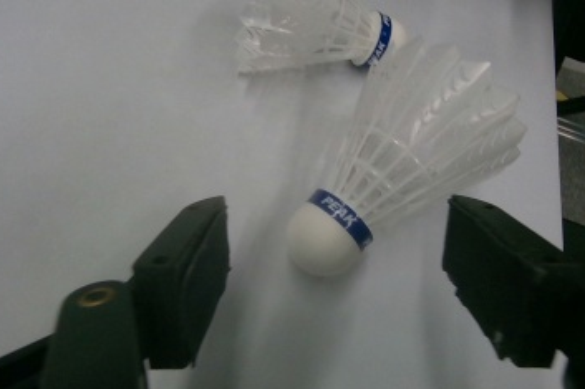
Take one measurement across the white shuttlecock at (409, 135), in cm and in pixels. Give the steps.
True size ≈ 7.1 cm
Endpoints: (301, 205), (490, 83)
Size in the image = √((490 − 301)² + (205 − 83)²) = 225 px
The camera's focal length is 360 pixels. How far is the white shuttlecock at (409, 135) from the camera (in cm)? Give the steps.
Depth = focal length × true size ÷ size in the image = 360 × 7.1 ÷ 225 = 11.4 cm
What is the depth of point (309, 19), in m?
0.147
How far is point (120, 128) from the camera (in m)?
0.146
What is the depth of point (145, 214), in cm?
13.0
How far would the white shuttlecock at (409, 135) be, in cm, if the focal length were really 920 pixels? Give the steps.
Depth = focal length × true size ÷ size in the image = 920 × 7.1 ÷ 225 = 29.0 cm
